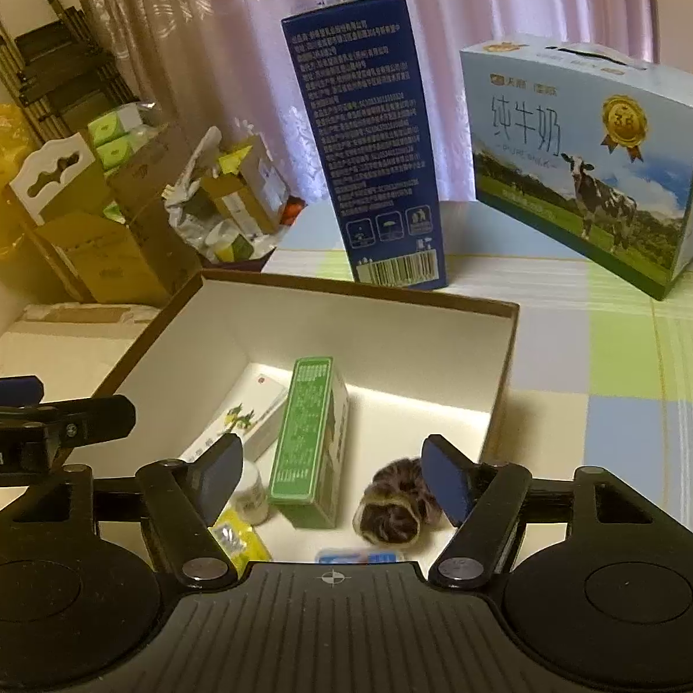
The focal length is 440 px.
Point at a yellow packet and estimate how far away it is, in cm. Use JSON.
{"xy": [237, 538], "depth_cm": 29.1}
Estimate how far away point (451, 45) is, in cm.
102.7
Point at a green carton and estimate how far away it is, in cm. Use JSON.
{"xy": [309, 436], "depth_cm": 27.9}
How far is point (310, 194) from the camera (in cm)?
150.6
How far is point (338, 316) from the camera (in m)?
0.31
